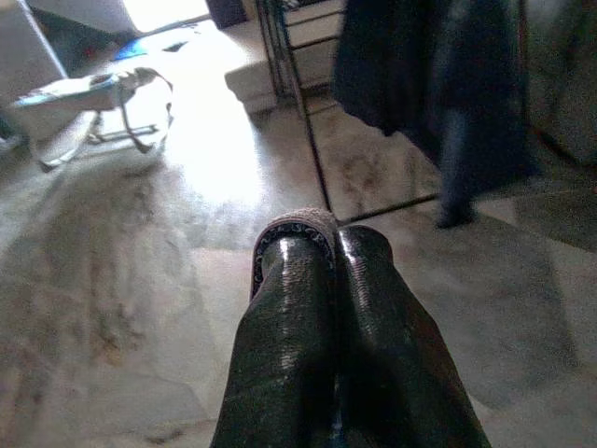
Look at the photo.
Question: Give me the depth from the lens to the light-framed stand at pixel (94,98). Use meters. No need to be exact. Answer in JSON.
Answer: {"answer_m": 1.29}

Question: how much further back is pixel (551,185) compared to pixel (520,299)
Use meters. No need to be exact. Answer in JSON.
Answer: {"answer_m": 0.16}

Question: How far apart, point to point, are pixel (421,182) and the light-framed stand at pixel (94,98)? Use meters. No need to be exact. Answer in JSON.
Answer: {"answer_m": 1.12}

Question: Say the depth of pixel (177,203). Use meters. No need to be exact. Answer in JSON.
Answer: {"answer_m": 1.23}

